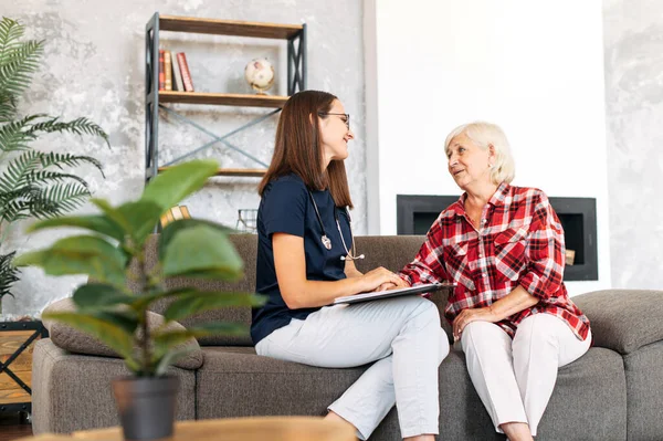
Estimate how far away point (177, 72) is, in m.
4.50
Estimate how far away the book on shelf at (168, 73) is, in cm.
445.7
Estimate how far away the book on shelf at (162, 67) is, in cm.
446.9
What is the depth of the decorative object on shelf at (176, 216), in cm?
371.1
